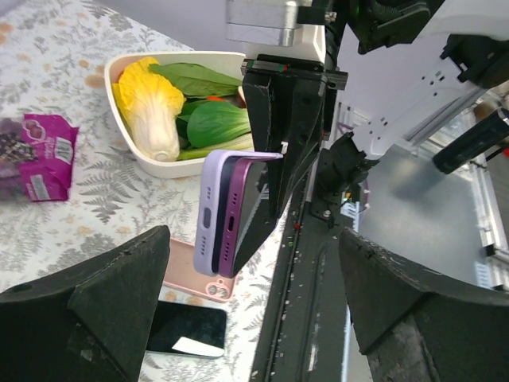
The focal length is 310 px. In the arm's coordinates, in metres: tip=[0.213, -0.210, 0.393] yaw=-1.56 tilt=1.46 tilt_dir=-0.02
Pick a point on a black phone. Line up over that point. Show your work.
Black phone: at (187, 328)
Spot straight below the gripper: (233, 258)
Gap right in the picture: about 0.019 m (measured in the arm's xy plane; from this camera angle, the point appears left of the landing spot)
Gap up in the picture: about 0.021 m (measured in the arm's xy plane; from this camera angle, the point appears below the landing spot)
Picture right, in the arm's axes = (cos(yaw), sin(yaw)) = (cos(-1.56), sin(-1.56)) = (0.011, -1.000)
Picture up, in the arm's axes = (-sin(yaw), cos(yaw)) = (1.000, 0.011)
Move = gap right * picture right + gap up * picture up = 0.019 * (0.011, -1.000) + 0.021 * (1.000, 0.011) = (0.021, -0.019) m
Target = tip + move = (0.213, -0.210) + (0.021, -0.019) = (0.234, -0.229) m
Length of the move = sqrt(0.021^2 + (-0.019)^2) = 0.028 m
Lined up already (within 0.02 m)? 0.028 >= 0.02, so no
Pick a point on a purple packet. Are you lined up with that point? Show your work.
Purple packet: at (36, 155)
Spot straight below the gripper: (233, 258)
Gap right in the picture: about -0.240 m
Gap up in the picture: about 0.229 m
Picture right, in the arm's axes = (cos(yaw), sin(yaw)) = (cos(-1.56), sin(-1.56)) = (0.011, -1.000)
Picture up, in the arm's axes = (-sin(yaw), cos(yaw)) = (1.000, 0.011)
Move = gap right * picture right + gap up * picture up = -0.240 * (0.011, -1.000) + 0.229 * (1.000, 0.011) = (0.226, 0.243) m
Target = tip + move = (0.213, -0.210) + (0.226, 0.243) = (0.439, 0.033) m
Length of the move = sqrt(0.226^2 + 0.243^2) = 0.332 m
Lined up (within 0.02 m)? 0.332 >= 0.02, so no
